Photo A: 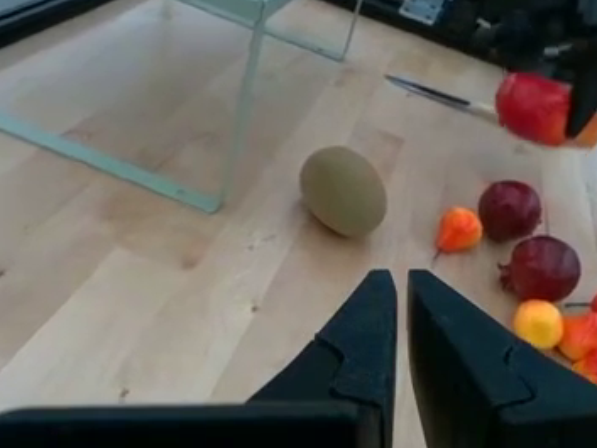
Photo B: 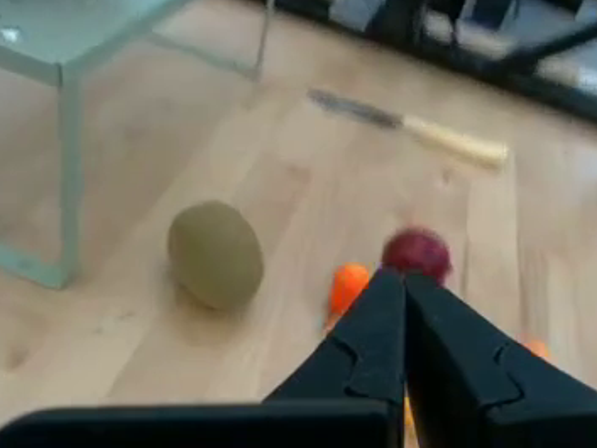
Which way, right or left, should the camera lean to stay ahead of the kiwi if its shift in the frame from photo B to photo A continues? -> right
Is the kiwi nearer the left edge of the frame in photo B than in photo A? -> yes
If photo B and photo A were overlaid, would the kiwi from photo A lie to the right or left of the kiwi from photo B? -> right
